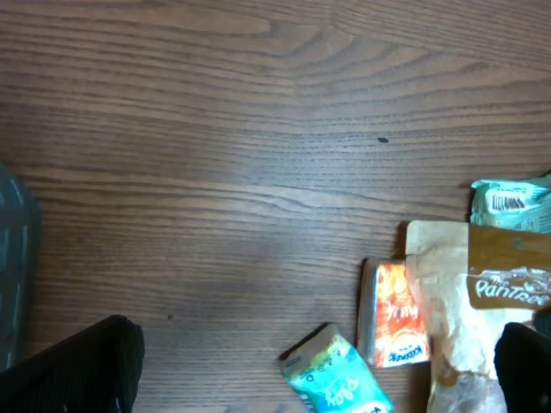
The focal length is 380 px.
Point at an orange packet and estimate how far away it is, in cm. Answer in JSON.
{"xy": [392, 334], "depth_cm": 27.3}
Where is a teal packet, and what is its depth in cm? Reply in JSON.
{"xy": [327, 372], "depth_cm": 25.2}
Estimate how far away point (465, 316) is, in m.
0.26
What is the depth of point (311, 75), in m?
0.28
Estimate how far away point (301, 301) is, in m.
0.28
